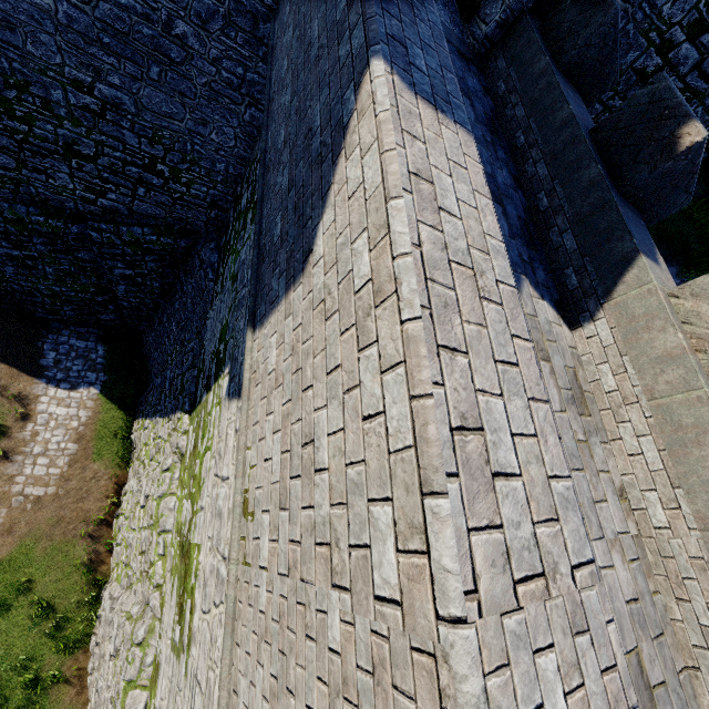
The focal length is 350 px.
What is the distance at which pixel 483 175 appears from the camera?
2680mm

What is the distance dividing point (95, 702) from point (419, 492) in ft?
50.6

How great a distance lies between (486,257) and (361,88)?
5.22ft

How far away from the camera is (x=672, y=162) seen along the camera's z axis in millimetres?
4590

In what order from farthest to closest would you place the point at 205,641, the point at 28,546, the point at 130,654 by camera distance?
the point at 28,546
the point at 130,654
the point at 205,641

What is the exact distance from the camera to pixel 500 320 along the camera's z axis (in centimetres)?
201

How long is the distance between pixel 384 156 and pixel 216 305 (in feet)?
28.6

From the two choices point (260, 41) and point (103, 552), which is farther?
point (103, 552)

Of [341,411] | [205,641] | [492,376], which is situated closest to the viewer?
[492,376]

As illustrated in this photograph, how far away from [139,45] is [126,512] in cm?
1325

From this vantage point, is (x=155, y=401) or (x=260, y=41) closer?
(x=260, y=41)

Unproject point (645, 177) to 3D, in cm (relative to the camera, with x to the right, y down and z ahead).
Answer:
(393, -239, 479)

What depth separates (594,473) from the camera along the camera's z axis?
392 cm

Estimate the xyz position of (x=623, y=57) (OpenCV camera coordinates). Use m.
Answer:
(5.93, -6.57, 7.82)

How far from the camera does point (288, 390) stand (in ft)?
9.08

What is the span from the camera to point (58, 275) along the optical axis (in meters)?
12.3

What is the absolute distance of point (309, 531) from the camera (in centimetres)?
209

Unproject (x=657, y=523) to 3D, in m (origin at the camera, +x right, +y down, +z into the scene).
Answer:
(3.27, 1.83, 3.83)

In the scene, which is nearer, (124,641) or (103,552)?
(124,641)

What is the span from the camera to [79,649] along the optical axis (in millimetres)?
11180

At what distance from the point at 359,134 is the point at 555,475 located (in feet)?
8.03

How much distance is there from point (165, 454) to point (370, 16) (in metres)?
11.7

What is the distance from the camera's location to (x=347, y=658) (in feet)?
5.23
